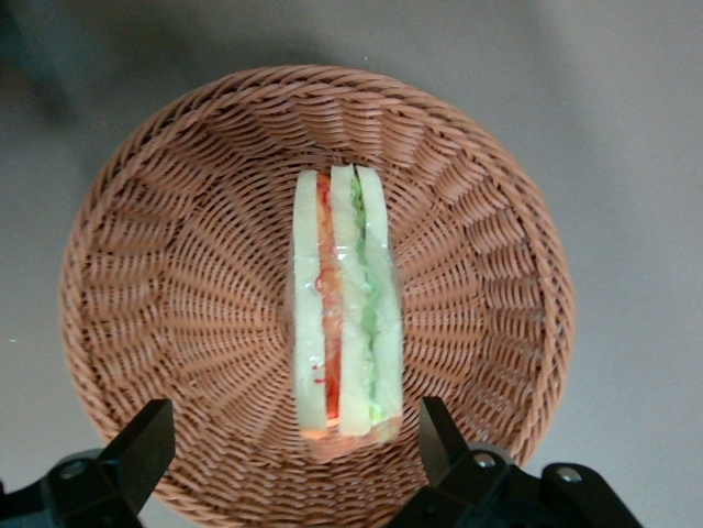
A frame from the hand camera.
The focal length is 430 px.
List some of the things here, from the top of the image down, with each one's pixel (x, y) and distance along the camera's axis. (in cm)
- brown wicker basket: [174, 270]; 28.1 cm
- wrapped sandwich: [347, 323]; 18.7 cm

